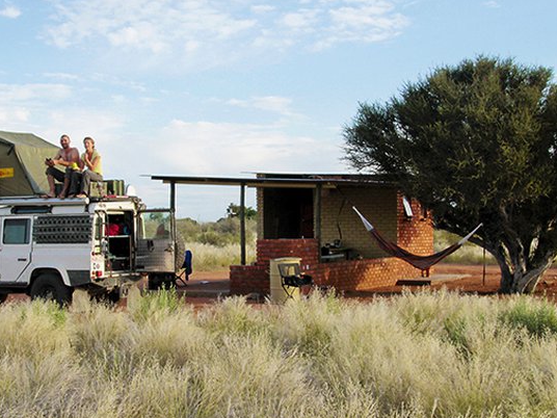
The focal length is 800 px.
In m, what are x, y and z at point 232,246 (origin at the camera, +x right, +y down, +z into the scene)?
(-1.80, 1.48, 31.21)

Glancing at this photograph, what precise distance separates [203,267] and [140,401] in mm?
20218

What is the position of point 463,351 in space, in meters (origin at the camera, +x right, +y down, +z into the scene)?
(1.82, 1.40, 8.02)

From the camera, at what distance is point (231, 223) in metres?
45.8

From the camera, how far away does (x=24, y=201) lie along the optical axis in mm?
13244

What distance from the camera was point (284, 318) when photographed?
31.5ft

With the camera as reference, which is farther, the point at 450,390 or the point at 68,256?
the point at 68,256

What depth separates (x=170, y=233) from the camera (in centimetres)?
1439

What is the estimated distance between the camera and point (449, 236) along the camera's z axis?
1372 inches

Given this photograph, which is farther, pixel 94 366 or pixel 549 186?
pixel 549 186

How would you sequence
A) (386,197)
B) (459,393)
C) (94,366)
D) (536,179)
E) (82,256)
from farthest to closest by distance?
(386,197)
(536,179)
(82,256)
(94,366)
(459,393)

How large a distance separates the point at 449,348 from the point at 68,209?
7728mm

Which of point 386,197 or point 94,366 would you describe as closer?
point 94,366

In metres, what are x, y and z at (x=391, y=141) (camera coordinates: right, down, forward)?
(2.31, -1.38, 16.60)

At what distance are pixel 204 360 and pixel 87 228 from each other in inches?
249

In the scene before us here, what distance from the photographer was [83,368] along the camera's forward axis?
6833 millimetres

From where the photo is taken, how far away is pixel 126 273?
44.3ft

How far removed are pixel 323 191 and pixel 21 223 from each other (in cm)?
909

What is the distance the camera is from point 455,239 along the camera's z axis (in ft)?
113

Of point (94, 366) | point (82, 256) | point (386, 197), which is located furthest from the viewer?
point (386, 197)

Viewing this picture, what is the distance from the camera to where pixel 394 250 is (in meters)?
17.0

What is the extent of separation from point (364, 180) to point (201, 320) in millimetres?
9324

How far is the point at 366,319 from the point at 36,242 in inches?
256
